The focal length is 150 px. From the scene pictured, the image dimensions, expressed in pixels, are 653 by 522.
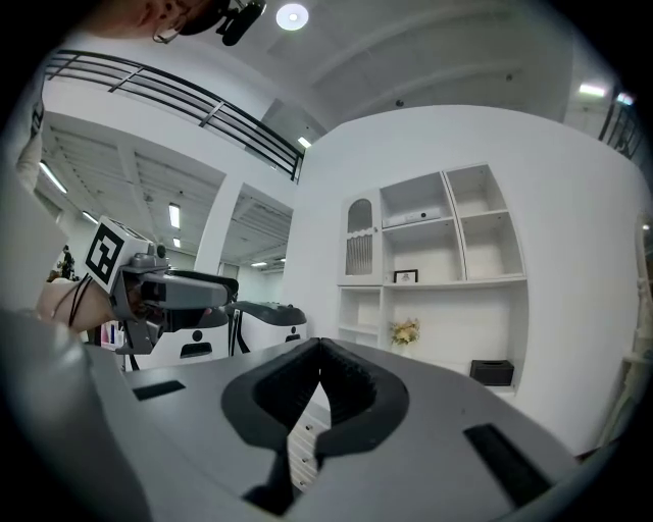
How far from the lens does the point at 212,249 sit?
4.232 ft

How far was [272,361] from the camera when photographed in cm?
7.3

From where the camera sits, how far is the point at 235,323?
38.85 inches

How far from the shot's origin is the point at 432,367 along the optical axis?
0.201 feet

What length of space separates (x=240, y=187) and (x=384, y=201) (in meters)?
1.532

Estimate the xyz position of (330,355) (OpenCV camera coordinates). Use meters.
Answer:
(0.003, 0.062, 0.094)

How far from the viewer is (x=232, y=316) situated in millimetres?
1030

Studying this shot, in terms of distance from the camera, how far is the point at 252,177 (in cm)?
162.7

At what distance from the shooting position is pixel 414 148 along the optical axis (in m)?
1.063

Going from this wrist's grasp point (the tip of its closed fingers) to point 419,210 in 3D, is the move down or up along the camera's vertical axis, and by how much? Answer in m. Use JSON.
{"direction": "up", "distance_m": 0.416}

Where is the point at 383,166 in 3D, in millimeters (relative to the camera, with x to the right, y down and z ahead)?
(534, -883, 1240)

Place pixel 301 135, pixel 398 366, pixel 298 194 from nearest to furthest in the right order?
pixel 398 366
pixel 298 194
pixel 301 135

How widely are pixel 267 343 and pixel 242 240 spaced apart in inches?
140.62

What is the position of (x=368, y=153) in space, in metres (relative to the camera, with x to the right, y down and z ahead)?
(0.462, -1.154, 1.402)

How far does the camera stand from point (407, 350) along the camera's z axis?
73.7cm

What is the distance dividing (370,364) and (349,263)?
88.6 cm

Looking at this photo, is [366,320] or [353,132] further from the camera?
[353,132]

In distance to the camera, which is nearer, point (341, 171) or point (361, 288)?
point (361, 288)

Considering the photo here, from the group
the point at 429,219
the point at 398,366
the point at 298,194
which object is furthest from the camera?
the point at 298,194

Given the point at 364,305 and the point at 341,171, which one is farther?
the point at 341,171

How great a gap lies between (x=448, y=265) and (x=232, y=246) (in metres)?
5.011

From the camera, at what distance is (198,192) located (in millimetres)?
1767

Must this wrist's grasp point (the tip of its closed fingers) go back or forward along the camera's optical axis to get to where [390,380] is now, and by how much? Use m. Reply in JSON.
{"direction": "back", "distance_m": 0.050}

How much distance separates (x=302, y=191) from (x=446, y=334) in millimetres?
2214

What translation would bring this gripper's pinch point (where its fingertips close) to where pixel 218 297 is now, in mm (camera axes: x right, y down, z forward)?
(-115, -13, 47)

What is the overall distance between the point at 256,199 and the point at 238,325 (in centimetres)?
158.6

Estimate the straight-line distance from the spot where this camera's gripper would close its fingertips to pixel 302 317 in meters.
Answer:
1.151
